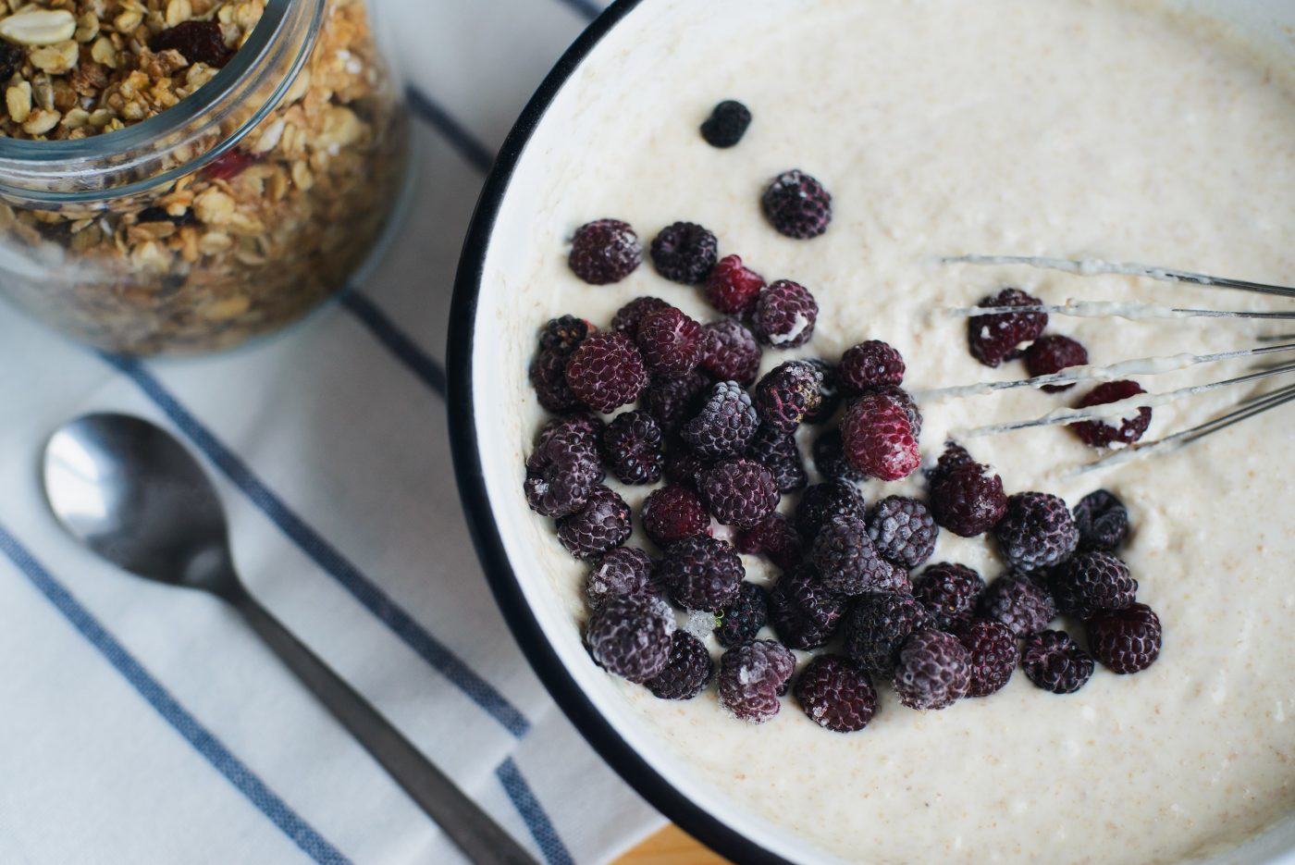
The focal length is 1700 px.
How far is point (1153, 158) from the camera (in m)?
0.31
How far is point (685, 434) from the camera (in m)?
0.29
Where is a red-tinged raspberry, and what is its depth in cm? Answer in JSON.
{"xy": [835, 694], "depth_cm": 28.5}
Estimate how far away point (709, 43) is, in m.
0.32
